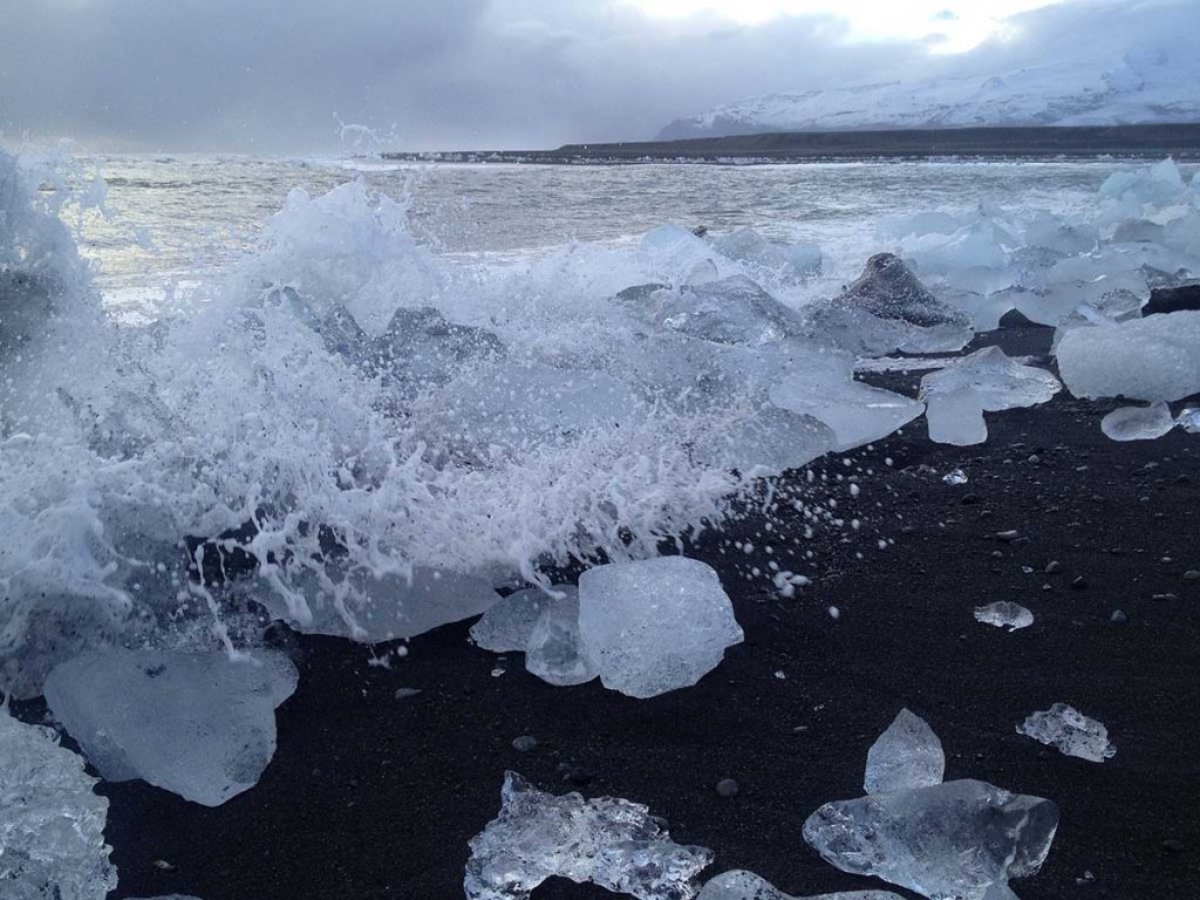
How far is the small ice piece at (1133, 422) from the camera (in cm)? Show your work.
Endpoints: (1100, 427), (1174, 419)
Actual size ≈ 26.3 cm
Size in pixels = √((1174 - 1100)² + (427 - 419)²) = 74 px
Focal length ≈ 870 px
Depth = focal length × actual size / size in pixels = 870 × 26.3 / 74 = 309.2 cm
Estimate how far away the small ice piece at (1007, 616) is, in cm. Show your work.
Endpoints: (977, 607), (1033, 623)
Actual size ≈ 13.4 cm
Size in pixels = √((1033 - 977)² + (623 - 607)²) = 58 px
Depth = focal length × actual size / size in pixels = 870 × 13.4 / 58 = 201.0 cm
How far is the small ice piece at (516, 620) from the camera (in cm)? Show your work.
Endpoints: (528, 587), (493, 652)
Actual size ≈ 16.8 cm
Size in pixels = √((528 - 493)² + (652 - 587)²) = 74 px
Depth = focal length × actual size / size in pixels = 870 × 16.8 / 74 = 197.5 cm
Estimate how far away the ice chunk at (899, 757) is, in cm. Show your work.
Endpoints: (903, 708), (903, 791)
Actual size ≈ 14.5 cm
Size in pixels = 791 - 708 = 83 px
Depth = focal length × actual size / size in pixels = 870 × 14.5 / 83 = 152.0 cm
